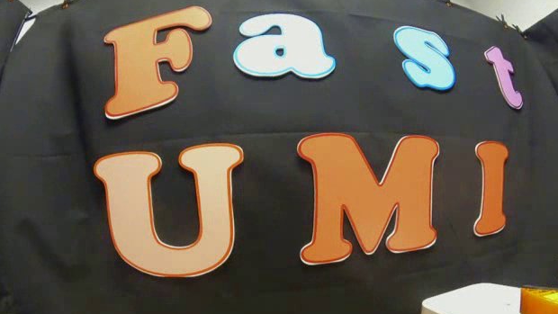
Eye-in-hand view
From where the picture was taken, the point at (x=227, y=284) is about 525 mm away.
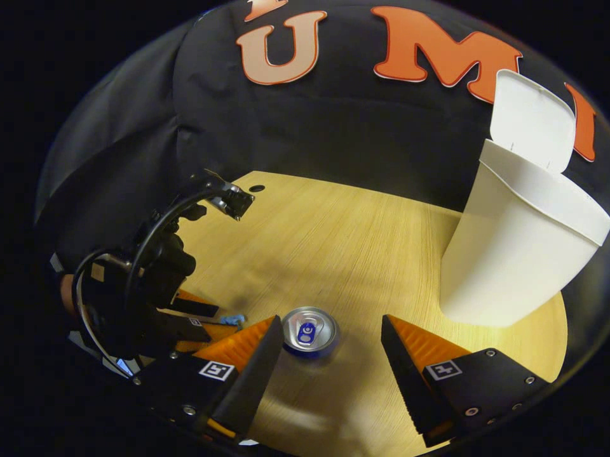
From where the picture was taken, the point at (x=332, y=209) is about 538 mm away.
